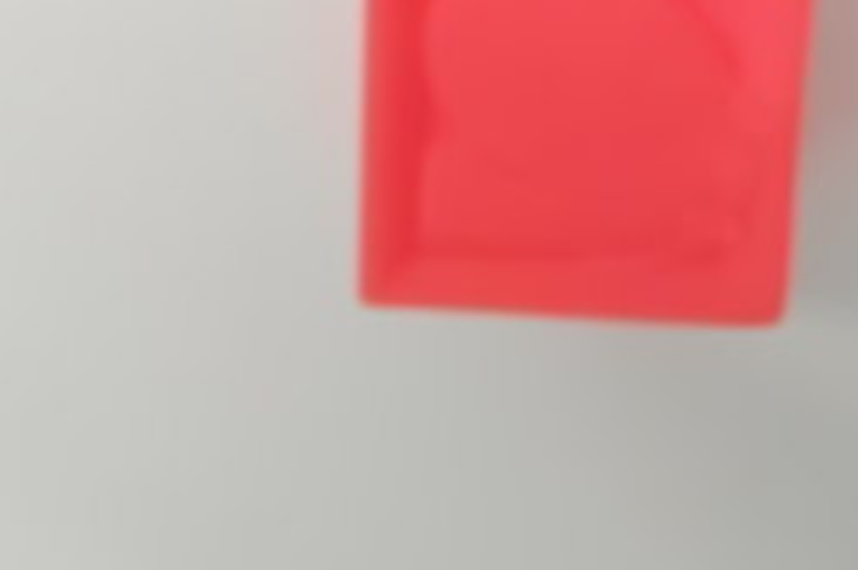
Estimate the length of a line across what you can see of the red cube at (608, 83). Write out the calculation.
Real size ≈ 5.3 cm
Endpoints: (371, 69), (801, 95)
Size in pixels = √((801 − 371)² + (95 − 69)²) = 431 px
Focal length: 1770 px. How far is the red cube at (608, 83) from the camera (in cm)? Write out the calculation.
Distance from the camera = focal length × real size / size in pixels = 1770 × 5.3 / 431 = 21.8 cm
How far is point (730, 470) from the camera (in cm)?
28.9
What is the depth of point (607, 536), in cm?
29.1
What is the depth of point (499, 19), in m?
0.213
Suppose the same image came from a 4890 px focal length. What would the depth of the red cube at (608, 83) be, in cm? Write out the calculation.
Distance from the camera = focal length × real size / size in pixels = 4890 × 5.3 / 431 = 60.1 cm
